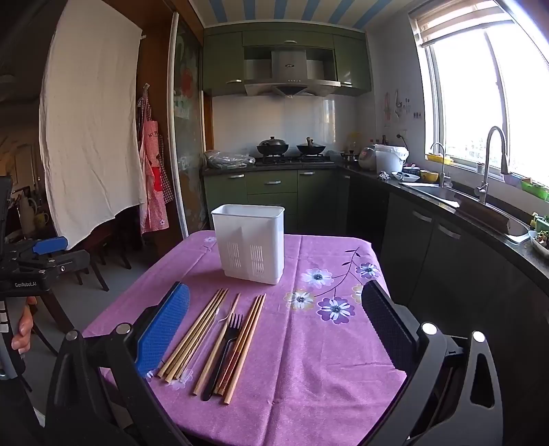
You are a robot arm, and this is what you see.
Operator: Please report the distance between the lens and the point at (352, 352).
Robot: 10.6 in.
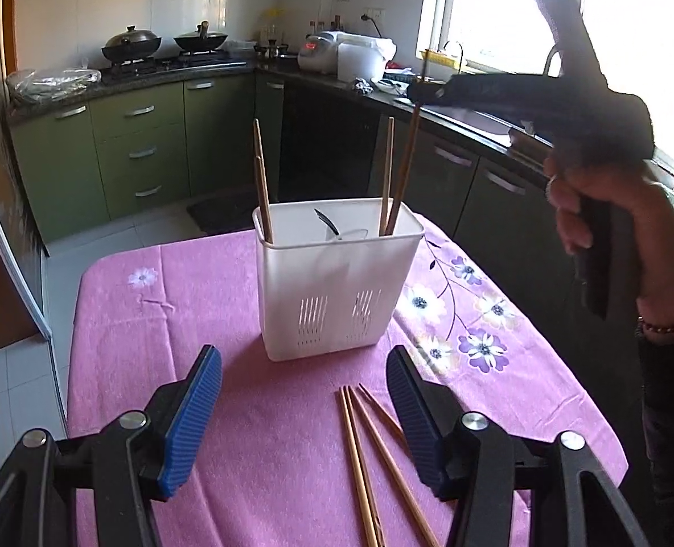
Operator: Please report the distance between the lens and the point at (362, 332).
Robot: 14.8 in.
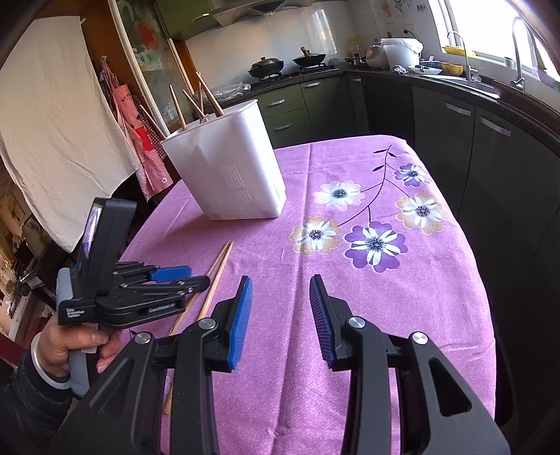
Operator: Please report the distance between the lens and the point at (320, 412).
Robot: 4.8 in.
